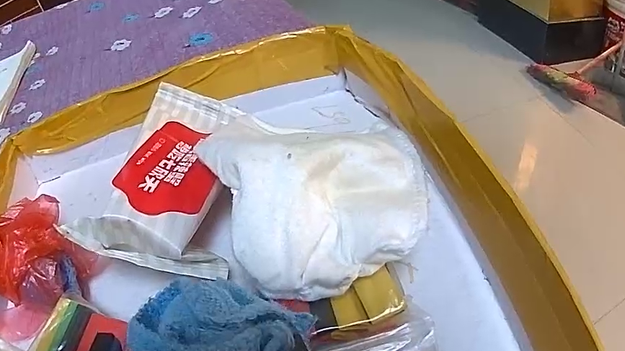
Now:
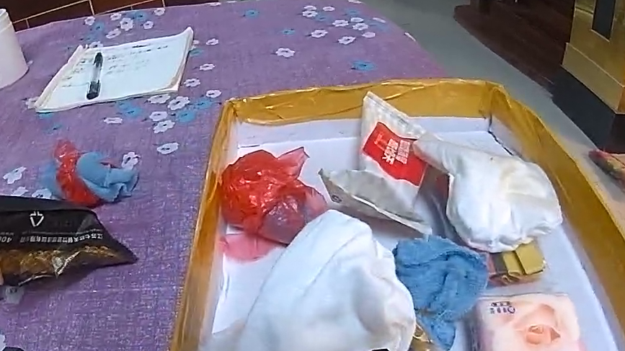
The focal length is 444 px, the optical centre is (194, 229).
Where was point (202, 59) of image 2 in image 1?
[36, 75]
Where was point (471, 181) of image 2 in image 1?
[251, 200]
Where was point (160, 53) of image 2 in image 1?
out of view
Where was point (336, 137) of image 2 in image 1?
hidden
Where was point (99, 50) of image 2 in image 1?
out of view
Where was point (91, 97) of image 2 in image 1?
out of view
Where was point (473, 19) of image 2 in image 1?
out of view
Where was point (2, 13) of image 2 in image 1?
out of view
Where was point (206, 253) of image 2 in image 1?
out of view
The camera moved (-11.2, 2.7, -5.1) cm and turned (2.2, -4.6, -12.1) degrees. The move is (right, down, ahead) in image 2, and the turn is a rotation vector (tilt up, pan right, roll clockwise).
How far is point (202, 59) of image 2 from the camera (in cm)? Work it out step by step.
Match in image 1: (36, 75)
Lens distortion: too large to triangulate
Depth by eye ≈ 51.6 cm
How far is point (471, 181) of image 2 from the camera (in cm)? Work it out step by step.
Match in image 1: (251, 200)
Lens distortion: too large to triangulate
Depth by eye ≈ 19.6 cm
